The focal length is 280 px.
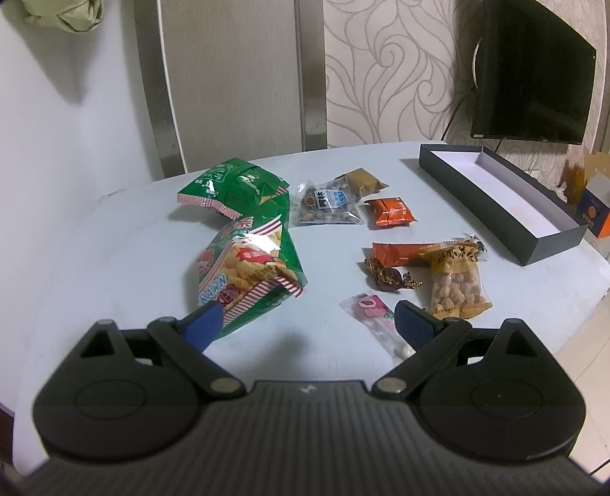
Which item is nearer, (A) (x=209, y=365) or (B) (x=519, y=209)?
(A) (x=209, y=365)

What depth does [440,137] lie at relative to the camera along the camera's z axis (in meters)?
0.78

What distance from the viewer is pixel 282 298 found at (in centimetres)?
21.3

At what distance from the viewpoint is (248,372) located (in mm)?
205

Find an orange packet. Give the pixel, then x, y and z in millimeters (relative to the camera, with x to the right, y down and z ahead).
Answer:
[389,212], at (101, -28, 346)

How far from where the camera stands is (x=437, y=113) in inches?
28.73

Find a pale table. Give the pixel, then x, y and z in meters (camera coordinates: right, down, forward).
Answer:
(114, 237), at (-0.298, 0.004, 0.361)

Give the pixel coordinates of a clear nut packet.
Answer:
[330, 202]

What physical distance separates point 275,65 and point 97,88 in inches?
16.82

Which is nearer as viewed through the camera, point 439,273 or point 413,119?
point 439,273

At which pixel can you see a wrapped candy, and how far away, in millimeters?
(389,277), 267 millimeters

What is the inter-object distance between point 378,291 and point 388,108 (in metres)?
0.60

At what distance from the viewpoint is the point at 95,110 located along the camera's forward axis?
482 mm

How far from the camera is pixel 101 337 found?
7.2 centimetres

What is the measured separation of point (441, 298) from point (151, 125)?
615mm

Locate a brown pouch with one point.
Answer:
[360,179]

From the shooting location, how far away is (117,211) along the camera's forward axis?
42.1cm

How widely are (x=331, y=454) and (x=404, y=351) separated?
0.20 meters

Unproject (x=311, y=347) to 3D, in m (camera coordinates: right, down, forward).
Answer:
(0.002, 0.094, 0.224)

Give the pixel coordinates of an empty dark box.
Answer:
(500,198)

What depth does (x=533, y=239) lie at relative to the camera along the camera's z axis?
0.850 ft

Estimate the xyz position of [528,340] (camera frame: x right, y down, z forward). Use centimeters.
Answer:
(7.1, 3.4, 6.6)

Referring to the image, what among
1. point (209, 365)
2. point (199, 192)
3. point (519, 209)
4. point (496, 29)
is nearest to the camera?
point (209, 365)
